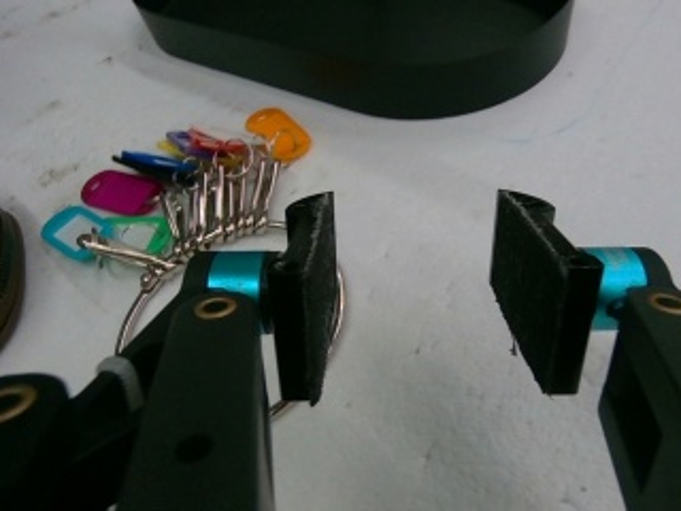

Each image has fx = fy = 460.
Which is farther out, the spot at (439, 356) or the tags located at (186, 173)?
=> The tags located at (186, 173).
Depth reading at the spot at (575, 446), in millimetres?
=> Approximately 125 mm.
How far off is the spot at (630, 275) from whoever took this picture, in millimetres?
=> Approximately 78 mm.
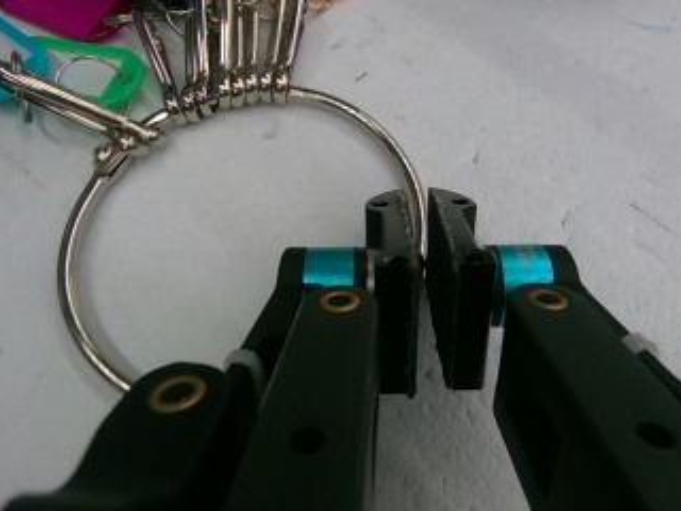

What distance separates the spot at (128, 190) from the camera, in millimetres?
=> Approximately 123 mm.
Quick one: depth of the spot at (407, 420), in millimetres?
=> Approximately 96 mm.
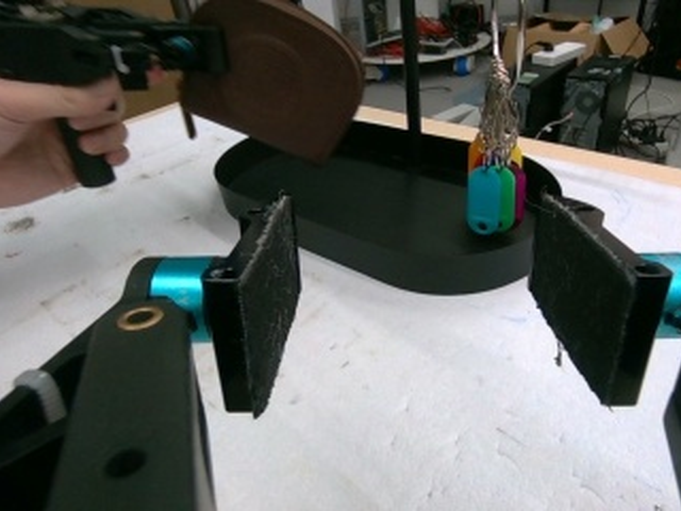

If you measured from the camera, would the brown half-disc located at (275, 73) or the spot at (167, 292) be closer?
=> The spot at (167, 292).
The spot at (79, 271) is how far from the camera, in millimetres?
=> Approximately 359 mm.
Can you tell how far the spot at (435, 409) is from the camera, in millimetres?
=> Approximately 215 mm.
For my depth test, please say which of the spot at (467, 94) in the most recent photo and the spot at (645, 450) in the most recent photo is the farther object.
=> The spot at (467, 94) in the most recent photo.
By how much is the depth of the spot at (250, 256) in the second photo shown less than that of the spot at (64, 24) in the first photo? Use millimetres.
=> 266 mm.
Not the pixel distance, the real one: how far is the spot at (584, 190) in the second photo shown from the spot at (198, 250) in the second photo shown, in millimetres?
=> Approximately 100 mm.
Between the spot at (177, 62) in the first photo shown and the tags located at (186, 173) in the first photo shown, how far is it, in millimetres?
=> Approximately 136 mm.
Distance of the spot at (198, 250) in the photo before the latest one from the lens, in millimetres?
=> Approximately 115 mm.
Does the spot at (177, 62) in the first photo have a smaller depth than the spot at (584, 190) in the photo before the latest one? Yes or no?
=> No.
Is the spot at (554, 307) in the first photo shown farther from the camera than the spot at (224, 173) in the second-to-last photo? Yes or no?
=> No.
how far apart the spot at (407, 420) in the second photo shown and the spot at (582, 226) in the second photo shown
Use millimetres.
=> Approximately 65 mm.
